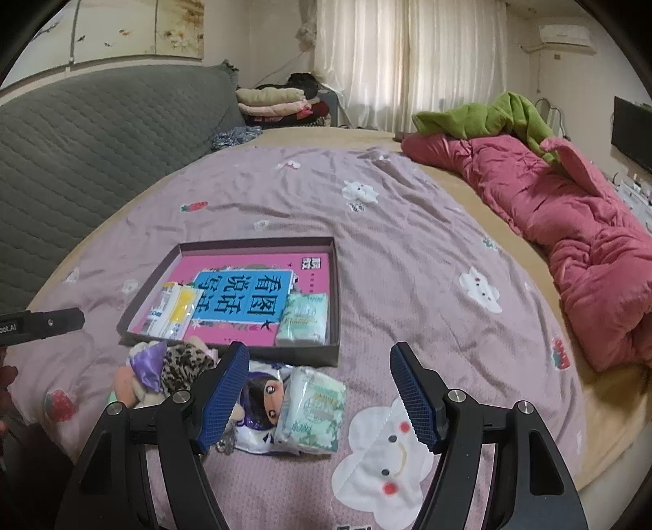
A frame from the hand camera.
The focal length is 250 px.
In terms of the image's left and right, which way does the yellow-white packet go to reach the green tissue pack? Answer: Right.
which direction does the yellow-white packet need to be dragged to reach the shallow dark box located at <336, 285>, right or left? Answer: Right.
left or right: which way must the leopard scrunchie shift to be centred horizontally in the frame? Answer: Right.
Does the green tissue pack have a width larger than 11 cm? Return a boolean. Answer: False
